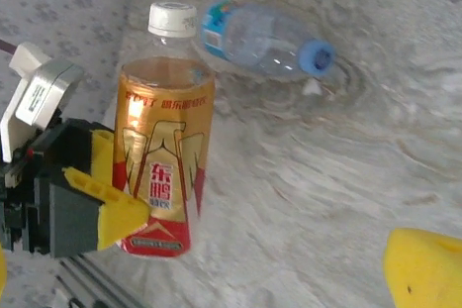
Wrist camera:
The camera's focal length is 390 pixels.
Do the gripper's fingertips sit within 100 millimeters of the white cap at (172, 19), measured in a straight line?
No
i want the bottle at (165, 85) where the white cap at (172, 19) is. how far left/right, up/down and forward/back in camera terms?
4 millimeters right, then 41 millimeters up, then 1 millimeter back
